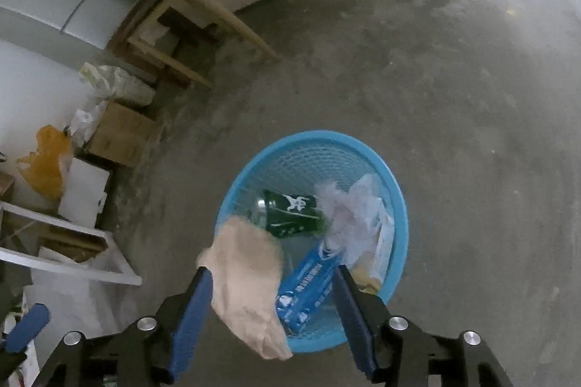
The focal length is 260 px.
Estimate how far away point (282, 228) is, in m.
0.325
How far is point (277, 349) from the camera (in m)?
0.241
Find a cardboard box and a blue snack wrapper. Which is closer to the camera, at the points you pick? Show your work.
Cardboard box: pixel (120, 139), depth ≈ 113.0 cm
Blue snack wrapper: pixel (302, 293), depth ≈ 28.3 cm
Comparison: 28.3 < 113.0
Closer to the camera: blue snack wrapper
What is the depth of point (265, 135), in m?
0.673
